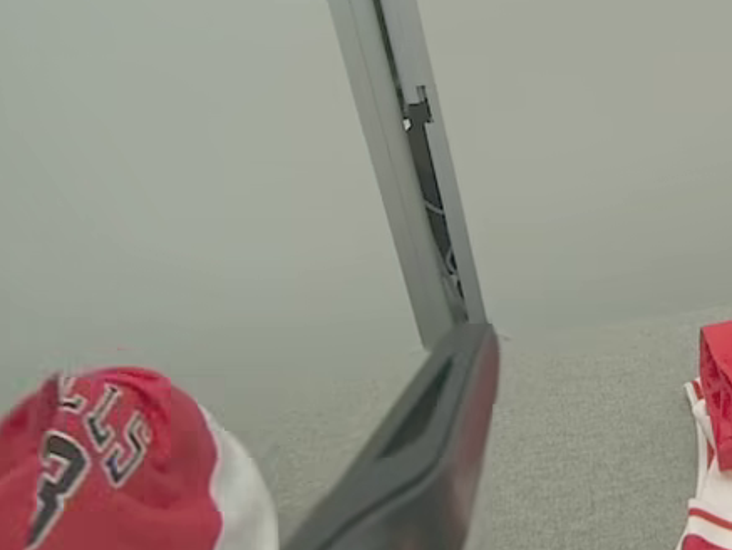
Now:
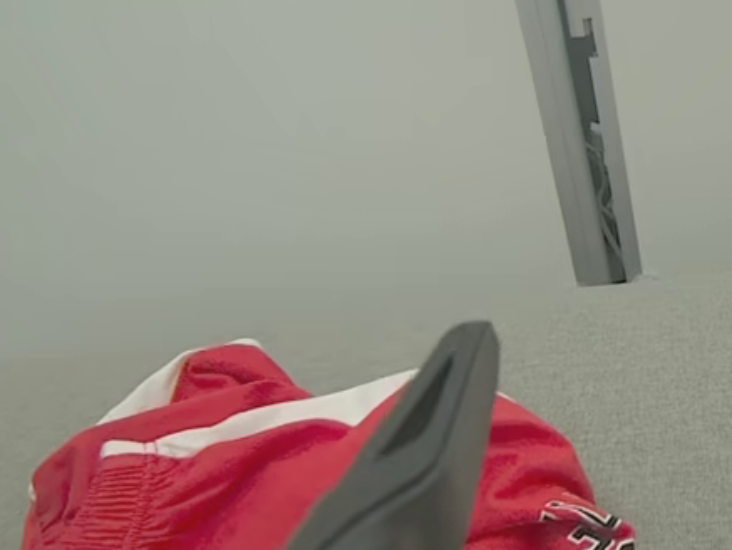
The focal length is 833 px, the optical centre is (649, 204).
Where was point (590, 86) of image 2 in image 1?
[427, 152]
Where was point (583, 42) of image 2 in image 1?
[418, 109]
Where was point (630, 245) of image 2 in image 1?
[476, 308]
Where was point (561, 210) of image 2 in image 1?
[403, 275]
